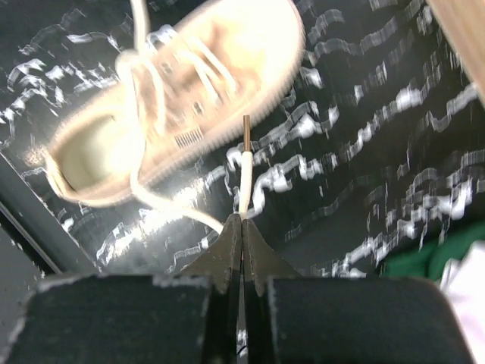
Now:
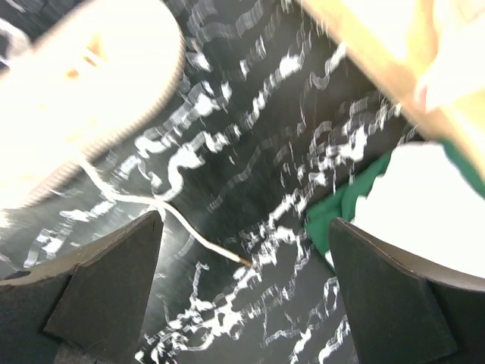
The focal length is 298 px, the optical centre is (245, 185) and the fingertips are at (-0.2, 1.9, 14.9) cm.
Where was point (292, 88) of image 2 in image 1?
[405, 124]
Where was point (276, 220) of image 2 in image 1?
[351, 263]
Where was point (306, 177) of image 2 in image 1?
[395, 223]
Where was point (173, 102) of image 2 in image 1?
[274, 117]
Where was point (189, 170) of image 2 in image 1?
[273, 192]
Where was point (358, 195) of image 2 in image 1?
[449, 257]
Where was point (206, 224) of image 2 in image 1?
[280, 251]
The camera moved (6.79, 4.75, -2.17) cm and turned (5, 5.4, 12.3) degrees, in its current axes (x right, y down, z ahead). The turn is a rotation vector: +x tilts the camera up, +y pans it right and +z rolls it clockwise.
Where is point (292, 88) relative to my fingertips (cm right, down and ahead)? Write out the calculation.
Same point in image 1: (405, 124)
Lens distortion: small
Without the rotation = (405, 124) rotated by (-5, -5.4, -12.3) degrees = (355, 125)
Disparity in x = 355 - 292 = 63 px
Pixels from centre = 355 - 245 = 110 px
Depth = (focal length * move right - pixels from centre * move ahead) / disparity = (298 * 6.79 - 110 * (-2.17)) / 63 = (2023.42 - (-238.7)) / 63 = 2262.12 / 63 = 35.9 cm
Right of the camera = (x - centre x) * depth / focal length = (292 - 245) * 35.9 / 298 = 5.7 cm
Down from the camera = (y - centre y) * depth / focal length = (88 - 185) * 35.9 / 298 = -11.7 cm
From the fingertips = (right, down, depth) - fingertips = (5.7, -11.7, 35.9) - (-0.2, 1.9, 14.9) = (5.9, -13.6, 21.0) cm
Would the fingertips close on that exact spot? no
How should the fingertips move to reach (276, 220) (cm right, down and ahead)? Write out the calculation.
Same point in image 1: (351, 263)
Lens distortion: small
Without the rotation = (351, 263) rotated by (-5, -5.4, -12.3) degrees = (339, 267)
Disparity in x = 339 - 276 = 63 px
Pixels from centre = 339 - 245 = 94 px
Depth = (focal length * move right - pixels from centre * move ahead) / disparity = (298 * 6.79 - 94 * (-2.17)) / 63 = (2023.42 - (-203.98)) / 63 = 2227.4 / 63 = 35.4 cm
Right of the camera = (x - centre x) * depth / focal length = (276 - 245) * 35.4 / 298 = 3.7 cm
Down from the camera = (y - centre y) * depth / focal length = (220 - 185) * 35.4 / 298 = 4.2 cm
From the fingertips = (right, down, depth) - fingertips = (3.7, 4.2, 35.4) - (-0.2, 1.9, 14.9) = (3.9, 2.3, 20.5) cm
Would the fingertips close on that exact spot? no
